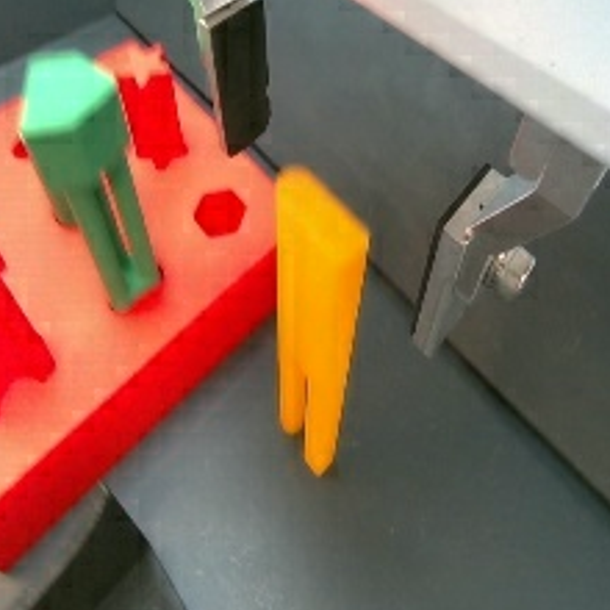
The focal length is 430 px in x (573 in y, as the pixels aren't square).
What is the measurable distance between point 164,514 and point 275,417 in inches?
3.10

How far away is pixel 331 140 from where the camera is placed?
0.349m

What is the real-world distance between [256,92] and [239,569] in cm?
19.3

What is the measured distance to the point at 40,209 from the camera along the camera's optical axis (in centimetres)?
29.0

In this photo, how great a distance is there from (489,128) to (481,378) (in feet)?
0.415

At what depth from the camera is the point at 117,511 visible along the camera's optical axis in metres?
0.198

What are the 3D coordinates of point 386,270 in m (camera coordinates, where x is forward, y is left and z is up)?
(0.326, -0.062, 0.020)

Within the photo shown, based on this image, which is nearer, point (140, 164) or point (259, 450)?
point (259, 450)

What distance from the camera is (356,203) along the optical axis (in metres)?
0.338

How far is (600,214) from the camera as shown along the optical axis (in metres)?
0.251

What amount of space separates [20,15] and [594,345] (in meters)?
0.556

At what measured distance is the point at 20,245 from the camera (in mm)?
276

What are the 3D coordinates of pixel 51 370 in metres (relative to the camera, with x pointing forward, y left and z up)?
(0.235, 0.138, -0.027)

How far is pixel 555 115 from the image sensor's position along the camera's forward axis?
68 millimetres

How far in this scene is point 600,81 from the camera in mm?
62

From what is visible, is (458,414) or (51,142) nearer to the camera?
(51,142)

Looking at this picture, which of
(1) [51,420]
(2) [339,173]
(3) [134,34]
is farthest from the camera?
(3) [134,34]

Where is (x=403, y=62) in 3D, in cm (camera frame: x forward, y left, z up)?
(31.4, -7.2, 13.4)

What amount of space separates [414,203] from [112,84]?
20.7cm

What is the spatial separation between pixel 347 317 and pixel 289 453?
125 millimetres

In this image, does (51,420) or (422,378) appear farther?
(422,378)

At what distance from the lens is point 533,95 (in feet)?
0.227

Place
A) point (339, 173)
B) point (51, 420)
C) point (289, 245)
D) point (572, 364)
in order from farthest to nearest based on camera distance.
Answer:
point (339, 173) → point (572, 364) → point (51, 420) → point (289, 245)
